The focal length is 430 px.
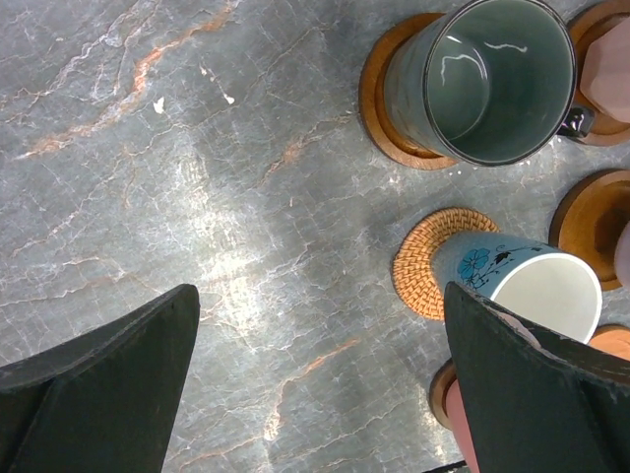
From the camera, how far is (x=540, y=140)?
0.239 meters

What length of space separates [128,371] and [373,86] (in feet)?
0.856

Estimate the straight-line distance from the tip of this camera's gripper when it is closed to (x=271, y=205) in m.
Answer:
0.183

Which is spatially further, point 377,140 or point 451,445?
point 451,445

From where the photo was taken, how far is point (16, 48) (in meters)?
0.273

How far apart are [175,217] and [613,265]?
1.235 ft

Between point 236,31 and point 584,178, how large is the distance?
0.996 ft

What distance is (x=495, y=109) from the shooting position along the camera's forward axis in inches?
11.66

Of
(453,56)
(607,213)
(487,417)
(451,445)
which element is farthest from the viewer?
(451,445)

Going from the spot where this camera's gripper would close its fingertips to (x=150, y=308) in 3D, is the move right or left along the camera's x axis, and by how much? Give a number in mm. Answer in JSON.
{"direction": "left", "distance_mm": 46}

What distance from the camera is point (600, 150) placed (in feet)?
1.153

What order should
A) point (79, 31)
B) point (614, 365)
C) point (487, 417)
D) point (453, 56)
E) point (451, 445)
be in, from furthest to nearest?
point (451, 445)
point (453, 56)
point (79, 31)
point (487, 417)
point (614, 365)

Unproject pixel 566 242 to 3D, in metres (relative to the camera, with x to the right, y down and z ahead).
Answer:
(0.216, 0.005, 0.358)

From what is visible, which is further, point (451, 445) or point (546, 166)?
point (451, 445)

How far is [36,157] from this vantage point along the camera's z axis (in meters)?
0.291

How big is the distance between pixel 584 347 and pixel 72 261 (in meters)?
0.325

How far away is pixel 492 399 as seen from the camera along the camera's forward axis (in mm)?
105

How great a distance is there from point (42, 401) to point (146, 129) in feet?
0.857

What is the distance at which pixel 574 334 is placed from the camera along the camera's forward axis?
267mm

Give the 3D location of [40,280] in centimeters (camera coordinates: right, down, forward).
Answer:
(-20.1, 3.2, 31.4)

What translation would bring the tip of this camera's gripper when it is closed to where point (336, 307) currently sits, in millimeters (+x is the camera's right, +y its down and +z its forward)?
(16, 40, 206)

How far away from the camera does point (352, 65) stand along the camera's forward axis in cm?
30.5

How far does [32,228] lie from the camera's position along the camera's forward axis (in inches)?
11.94

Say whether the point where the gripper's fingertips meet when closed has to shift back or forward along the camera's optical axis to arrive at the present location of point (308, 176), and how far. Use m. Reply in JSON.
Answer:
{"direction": "forward", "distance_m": 0.173}

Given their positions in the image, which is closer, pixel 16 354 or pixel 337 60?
pixel 337 60

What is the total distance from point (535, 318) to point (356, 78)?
0.210 m

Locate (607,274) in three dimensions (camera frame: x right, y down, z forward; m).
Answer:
(0.263, 0.034, 0.373)
